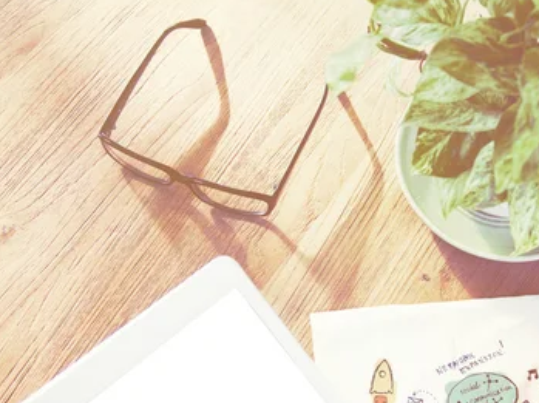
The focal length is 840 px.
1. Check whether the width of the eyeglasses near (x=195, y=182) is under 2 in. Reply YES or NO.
NO
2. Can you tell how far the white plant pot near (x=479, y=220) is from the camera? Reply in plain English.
The camera is 20.8 in from the white plant pot near (x=479, y=220).
